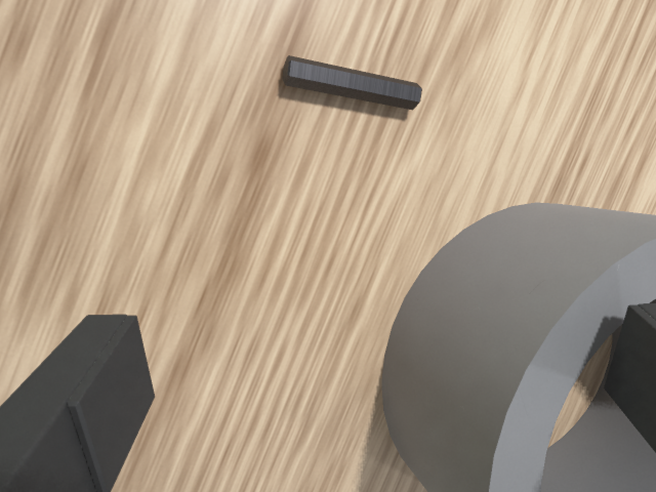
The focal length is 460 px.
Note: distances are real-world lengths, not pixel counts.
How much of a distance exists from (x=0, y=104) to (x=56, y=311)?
0.147 feet

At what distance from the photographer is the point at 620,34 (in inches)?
5.49

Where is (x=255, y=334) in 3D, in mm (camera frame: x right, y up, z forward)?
(-19, -23, 119)

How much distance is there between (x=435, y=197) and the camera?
129 mm

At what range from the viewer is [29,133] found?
0.10m

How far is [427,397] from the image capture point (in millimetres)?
110

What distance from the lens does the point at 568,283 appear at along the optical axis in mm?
92

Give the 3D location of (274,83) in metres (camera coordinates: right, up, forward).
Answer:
(-0.013, 0.039, 0.109)

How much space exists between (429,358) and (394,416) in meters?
0.03

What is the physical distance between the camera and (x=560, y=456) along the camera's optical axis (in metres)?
0.16

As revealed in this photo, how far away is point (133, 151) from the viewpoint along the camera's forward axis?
0.335 ft

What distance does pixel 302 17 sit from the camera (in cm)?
10.9

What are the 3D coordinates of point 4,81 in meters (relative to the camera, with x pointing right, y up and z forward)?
(-0.065, 0.033, 0.092)

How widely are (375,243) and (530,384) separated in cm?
5.3

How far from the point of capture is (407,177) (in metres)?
0.12
